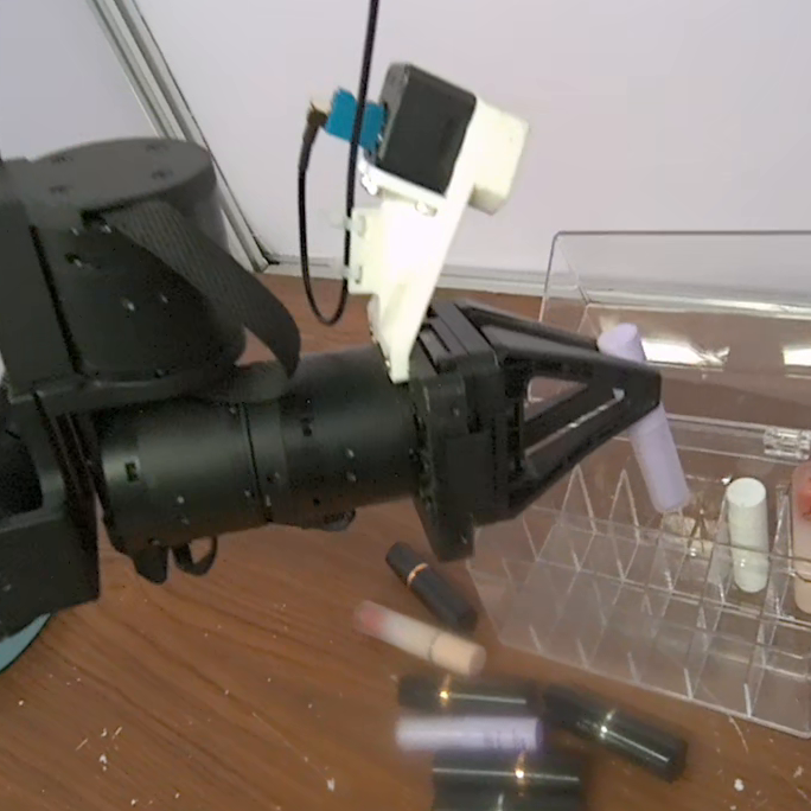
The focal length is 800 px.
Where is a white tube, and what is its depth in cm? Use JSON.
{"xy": [747, 534], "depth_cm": 41.0}
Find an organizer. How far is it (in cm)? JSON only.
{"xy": [778, 675], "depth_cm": 40.5}
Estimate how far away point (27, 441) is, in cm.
25.1
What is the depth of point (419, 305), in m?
0.275
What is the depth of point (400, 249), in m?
0.272
